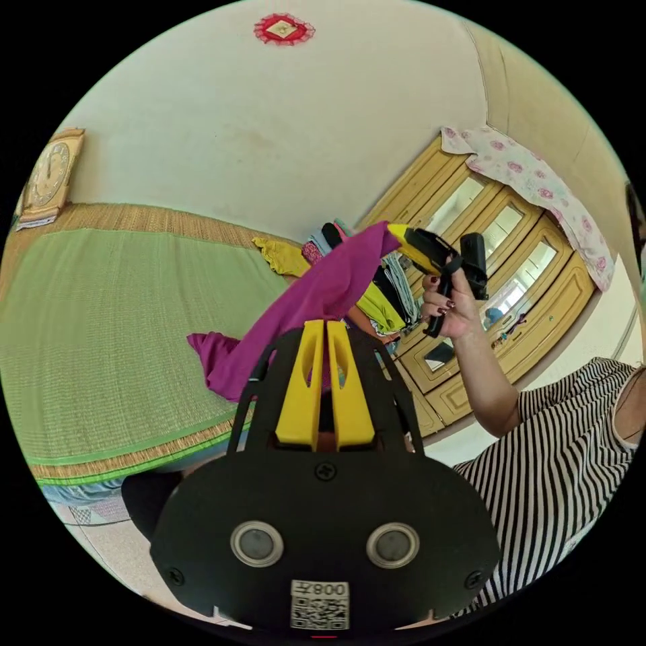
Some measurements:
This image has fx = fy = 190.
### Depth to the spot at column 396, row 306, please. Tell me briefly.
Depth: 116.0 cm.

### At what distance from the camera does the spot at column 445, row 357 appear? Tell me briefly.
150.1 cm.

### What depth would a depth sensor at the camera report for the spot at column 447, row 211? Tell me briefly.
Close to 129.0 cm.

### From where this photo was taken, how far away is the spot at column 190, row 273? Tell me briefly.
I'd estimate 59.0 cm.

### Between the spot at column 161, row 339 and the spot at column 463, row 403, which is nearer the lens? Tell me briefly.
Should be the spot at column 161, row 339.

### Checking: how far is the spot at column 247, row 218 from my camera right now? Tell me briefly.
Estimated at 107.3 cm.

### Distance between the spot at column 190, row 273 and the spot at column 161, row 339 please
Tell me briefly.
About 31.5 cm apart.

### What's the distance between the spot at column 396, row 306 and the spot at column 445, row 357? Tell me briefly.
~82.9 cm

